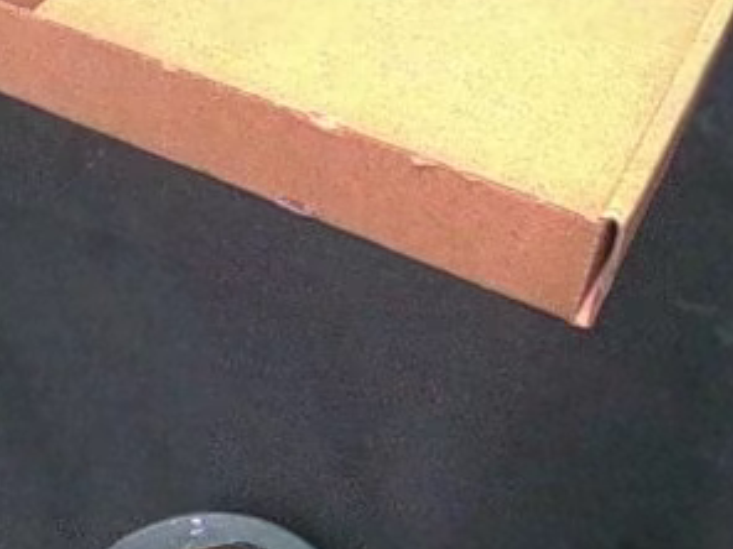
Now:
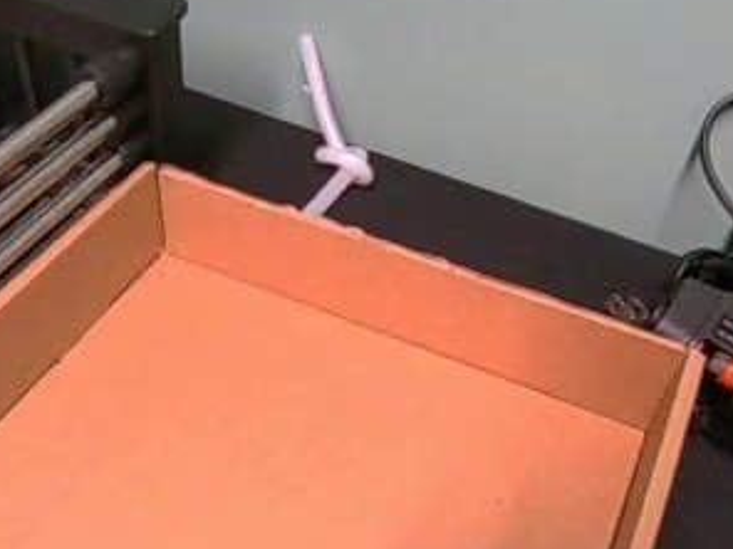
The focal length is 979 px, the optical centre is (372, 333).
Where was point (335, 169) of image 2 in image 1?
out of view
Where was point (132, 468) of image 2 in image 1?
out of view
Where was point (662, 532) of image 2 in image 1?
out of view
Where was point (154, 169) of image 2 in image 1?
out of view
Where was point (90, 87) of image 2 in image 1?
out of view
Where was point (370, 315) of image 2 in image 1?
out of view
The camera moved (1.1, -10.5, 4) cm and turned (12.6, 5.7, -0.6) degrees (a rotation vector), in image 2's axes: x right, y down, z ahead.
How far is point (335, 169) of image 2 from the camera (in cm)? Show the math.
In image 1: out of view, so can't triangulate
Estimated depth ≈ 41.6 cm
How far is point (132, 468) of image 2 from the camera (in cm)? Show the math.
In image 1: out of view, so can't triangulate
Estimated depth ≈ 29.9 cm
